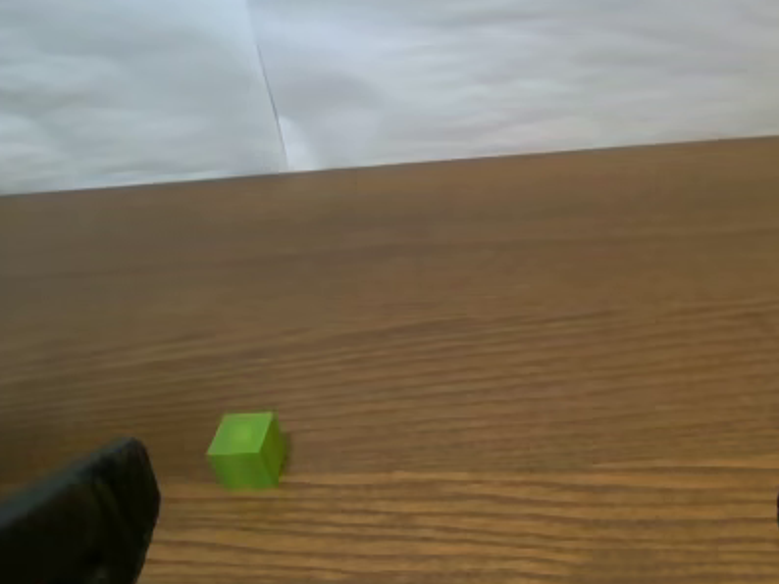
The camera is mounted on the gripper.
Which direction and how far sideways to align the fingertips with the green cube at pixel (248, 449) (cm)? 11.4 left
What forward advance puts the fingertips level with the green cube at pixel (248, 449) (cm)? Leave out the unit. 13.4
